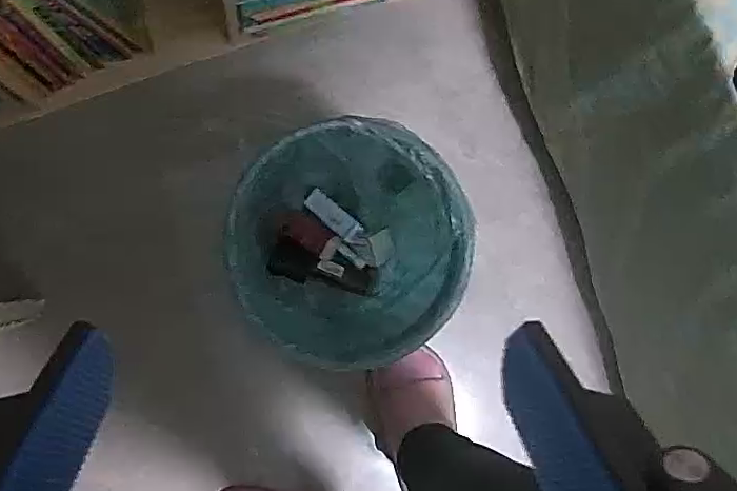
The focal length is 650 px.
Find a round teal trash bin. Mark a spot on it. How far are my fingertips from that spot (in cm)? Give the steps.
Where the fingertips would meet: at (304, 349), depth ≈ 13.1 cm
Round teal trash bin: at (377, 170), depth ≈ 69.5 cm
Forward = object depth - fingertip depth = 69.5 - 13.1 = 56.4 cm
Right of the fingertips ≈ 7.7 cm
Down from the fingertips ≈ -4.6 cm
Straight-line distance = √(forward² + right² + down²) = √(56.4² + 7.7² + (-4.6)²) = 57.1 cm
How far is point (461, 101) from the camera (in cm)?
90.3
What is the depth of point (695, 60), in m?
0.52
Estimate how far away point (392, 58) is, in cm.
90.7
